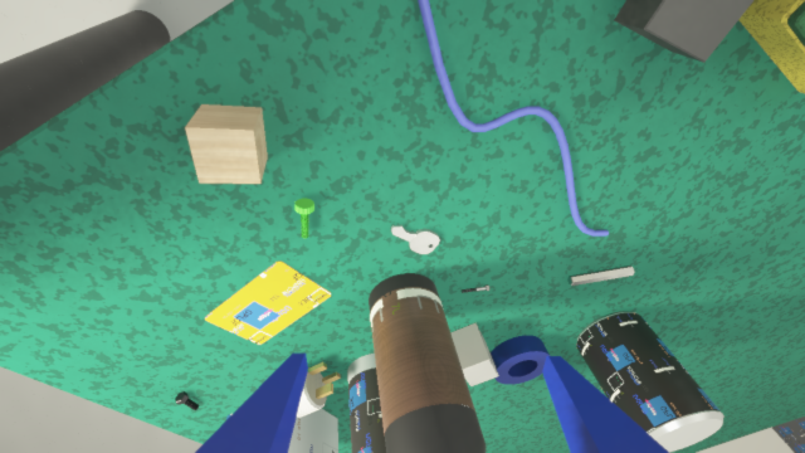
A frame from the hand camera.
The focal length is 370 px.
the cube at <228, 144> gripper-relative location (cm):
9.2 left, 6.2 up and 7.5 forward
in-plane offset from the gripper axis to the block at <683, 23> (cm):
12.8 right and 11.4 up
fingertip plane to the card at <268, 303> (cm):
12.7
